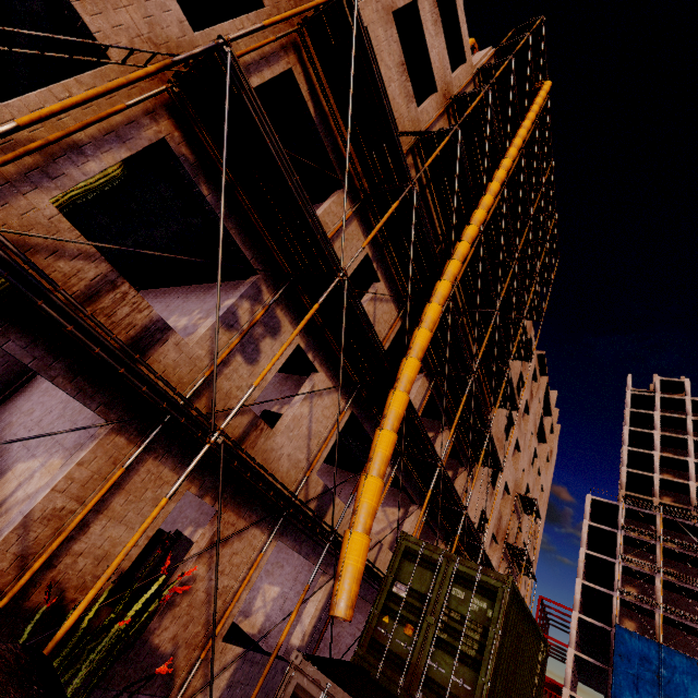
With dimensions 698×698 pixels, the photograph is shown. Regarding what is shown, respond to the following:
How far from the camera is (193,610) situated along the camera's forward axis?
276 inches

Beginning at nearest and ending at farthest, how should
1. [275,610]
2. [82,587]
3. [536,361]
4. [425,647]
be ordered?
[82,587], [425,647], [275,610], [536,361]

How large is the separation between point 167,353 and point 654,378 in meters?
89.0

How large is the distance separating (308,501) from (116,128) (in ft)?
28.7

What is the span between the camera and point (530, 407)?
107 feet

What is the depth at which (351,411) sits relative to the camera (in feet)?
35.8

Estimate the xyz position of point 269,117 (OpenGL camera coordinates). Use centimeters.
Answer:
(-223, 653, -984)

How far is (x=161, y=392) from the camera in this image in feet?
15.0

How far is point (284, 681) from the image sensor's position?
4664 mm

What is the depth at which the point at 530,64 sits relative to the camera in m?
18.5

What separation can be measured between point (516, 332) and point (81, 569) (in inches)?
881

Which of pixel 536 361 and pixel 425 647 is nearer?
pixel 425 647

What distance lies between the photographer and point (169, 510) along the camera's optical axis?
6508 millimetres

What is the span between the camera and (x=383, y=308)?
464 inches

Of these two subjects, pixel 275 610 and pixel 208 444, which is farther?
pixel 275 610

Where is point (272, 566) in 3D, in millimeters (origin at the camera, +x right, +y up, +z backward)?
(-3549, -10043, -16109)

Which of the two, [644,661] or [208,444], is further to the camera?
[644,661]

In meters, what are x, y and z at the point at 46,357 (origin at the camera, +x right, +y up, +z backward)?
(-4.32, -0.12, -4.98)

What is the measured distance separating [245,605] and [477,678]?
42.3ft

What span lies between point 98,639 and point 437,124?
1792 centimetres

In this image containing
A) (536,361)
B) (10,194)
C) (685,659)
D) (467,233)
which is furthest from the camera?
(685,659)

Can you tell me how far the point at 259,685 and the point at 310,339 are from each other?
691cm

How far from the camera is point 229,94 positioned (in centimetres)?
501
